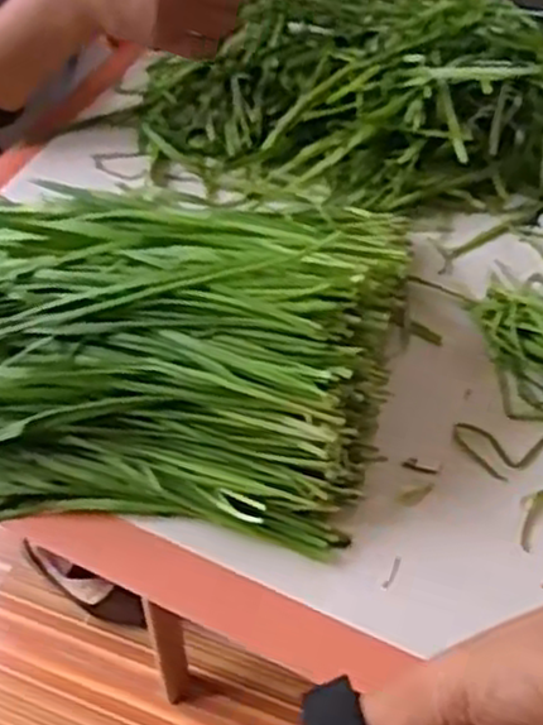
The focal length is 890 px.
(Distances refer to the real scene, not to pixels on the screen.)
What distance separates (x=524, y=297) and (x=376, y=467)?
0.514ft

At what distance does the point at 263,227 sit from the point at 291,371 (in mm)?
143

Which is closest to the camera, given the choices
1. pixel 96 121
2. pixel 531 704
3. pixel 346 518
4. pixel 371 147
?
pixel 531 704

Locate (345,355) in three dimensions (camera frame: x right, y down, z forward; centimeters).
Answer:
(4.0, -0.2, 48.2)

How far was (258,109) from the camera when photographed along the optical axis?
73.1 cm

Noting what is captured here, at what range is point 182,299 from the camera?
1.669 feet

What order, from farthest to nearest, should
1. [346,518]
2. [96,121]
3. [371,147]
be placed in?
1. [96,121]
2. [371,147]
3. [346,518]

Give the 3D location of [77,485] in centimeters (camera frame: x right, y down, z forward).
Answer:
(-11.2, 7.3, 51.6)

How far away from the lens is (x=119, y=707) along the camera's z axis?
1.23m

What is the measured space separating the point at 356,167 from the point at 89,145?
0.23m

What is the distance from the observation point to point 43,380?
522mm

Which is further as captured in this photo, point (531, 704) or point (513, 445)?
point (513, 445)

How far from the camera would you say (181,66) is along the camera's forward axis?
0.80 meters

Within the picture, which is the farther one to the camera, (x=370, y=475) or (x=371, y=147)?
(x=371, y=147)

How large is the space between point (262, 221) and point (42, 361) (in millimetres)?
171

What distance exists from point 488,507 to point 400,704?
0.21 metres

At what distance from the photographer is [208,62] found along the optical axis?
78.7 cm

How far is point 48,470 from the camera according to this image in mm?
517

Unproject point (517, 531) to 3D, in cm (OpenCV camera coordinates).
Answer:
(13.7, 9.4, 48.6)

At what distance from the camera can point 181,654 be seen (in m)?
1.14

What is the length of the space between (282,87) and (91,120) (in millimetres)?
164

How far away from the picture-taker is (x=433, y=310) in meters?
0.59

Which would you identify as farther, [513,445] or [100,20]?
[100,20]
